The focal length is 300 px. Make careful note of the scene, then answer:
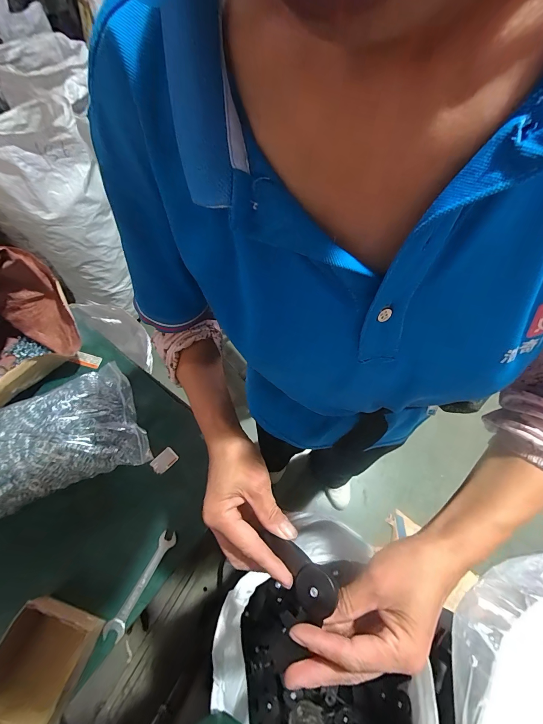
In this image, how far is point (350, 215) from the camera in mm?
156

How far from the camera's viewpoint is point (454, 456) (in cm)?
131.3

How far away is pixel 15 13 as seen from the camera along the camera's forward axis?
116.4 cm

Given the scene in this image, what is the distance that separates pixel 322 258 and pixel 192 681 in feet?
3.04

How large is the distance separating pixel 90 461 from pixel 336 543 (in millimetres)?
527

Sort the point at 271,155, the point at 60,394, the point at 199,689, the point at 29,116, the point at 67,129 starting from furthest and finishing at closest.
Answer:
the point at 29,116 → the point at 67,129 → the point at 199,689 → the point at 60,394 → the point at 271,155

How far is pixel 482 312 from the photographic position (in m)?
0.18

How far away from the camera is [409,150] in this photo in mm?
127

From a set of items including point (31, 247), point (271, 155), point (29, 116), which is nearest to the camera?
point (271, 155)

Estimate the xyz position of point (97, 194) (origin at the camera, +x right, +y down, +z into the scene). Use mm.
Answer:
(-674, -652, 1152)

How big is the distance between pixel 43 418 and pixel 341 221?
0.47 meters

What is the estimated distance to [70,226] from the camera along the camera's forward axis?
1159 mm

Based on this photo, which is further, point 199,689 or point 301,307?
point 199,689

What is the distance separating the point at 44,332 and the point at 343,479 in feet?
3.58

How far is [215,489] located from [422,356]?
0.20 meters

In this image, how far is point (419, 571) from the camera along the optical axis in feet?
0.79

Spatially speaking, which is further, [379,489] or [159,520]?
[379,489]

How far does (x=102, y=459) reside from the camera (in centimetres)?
44.4

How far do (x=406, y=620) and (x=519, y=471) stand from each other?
0.16 meters

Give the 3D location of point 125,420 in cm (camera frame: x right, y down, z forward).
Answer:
(-24.3, 9.7, 49.4)

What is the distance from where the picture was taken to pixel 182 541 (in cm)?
45.2

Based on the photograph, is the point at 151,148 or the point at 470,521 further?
the point at 470,521

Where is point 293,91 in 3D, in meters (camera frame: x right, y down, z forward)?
(0.010, -0.122, 0.133)
